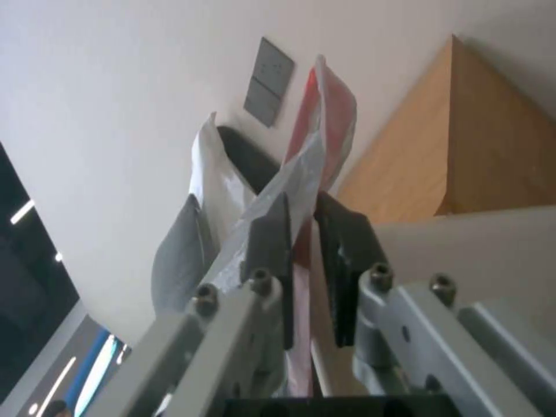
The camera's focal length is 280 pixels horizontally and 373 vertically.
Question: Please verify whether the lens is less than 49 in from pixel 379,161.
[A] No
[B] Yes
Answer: B

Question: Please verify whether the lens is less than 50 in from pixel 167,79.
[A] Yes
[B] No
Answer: A

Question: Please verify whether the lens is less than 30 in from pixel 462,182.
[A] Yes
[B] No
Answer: A

